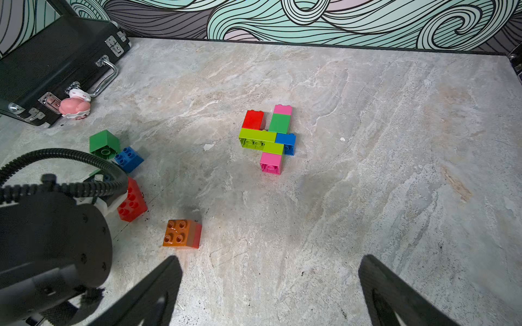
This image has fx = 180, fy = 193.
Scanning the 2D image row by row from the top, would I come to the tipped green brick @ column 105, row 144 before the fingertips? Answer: Yes.
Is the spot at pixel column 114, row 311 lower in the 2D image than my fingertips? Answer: Yes.
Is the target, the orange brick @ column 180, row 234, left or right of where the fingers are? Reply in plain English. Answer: For alignment with the orange brick @ column 180, row 234, the direction of travel is left.
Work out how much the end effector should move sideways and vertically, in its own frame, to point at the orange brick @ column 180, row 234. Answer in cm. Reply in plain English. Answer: The sideways and vertical offset from the gripper's axis to the orange brick @ column 180, row 234 is 11.3 centimetres left and 9.8 centimetres down.
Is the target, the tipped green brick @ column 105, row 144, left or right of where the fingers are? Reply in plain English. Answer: For alignment with the tipped green brick @ column 105, row 144, the direction of travel is left.
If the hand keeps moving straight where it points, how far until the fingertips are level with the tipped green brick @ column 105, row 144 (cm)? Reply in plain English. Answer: The along-axis distance from the fingertips to the tipped green brick @ column 105, row 144 works out to 25.1 centimetres.
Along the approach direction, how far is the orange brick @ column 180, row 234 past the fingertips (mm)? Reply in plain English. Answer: Along the gripper's pointing direction, the orange brick @ column 180, row 234 lies ahead of the fingertips by 110 millimetres.
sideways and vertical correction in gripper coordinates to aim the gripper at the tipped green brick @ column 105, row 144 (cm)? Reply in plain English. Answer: The sideways and vertical offset from the gripper's axis to the tipped green brick @ column 105, row 144 is 30.0 centimetres left and 3.7 centimetres down.
